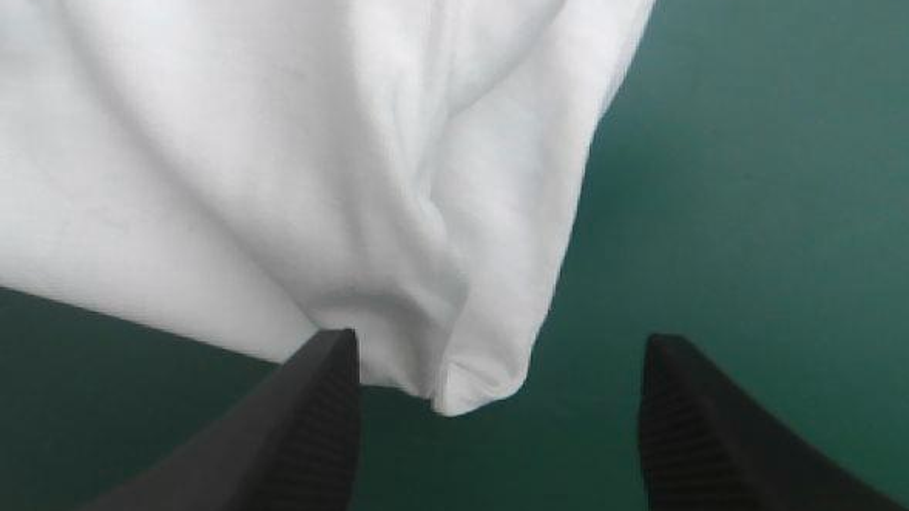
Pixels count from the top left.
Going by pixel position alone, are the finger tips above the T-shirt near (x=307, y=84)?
No.

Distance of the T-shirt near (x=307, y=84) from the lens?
The camera is 0.145 m from the T-shirt near (x=307, y=84).

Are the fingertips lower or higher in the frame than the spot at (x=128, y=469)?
In the frame, the fingertips appear higher than the spot at (x=128, y=469).

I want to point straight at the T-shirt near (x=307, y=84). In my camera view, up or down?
Up, toward the T-shirt near (x=307, y=84).

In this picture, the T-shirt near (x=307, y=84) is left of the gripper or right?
My answer: left.

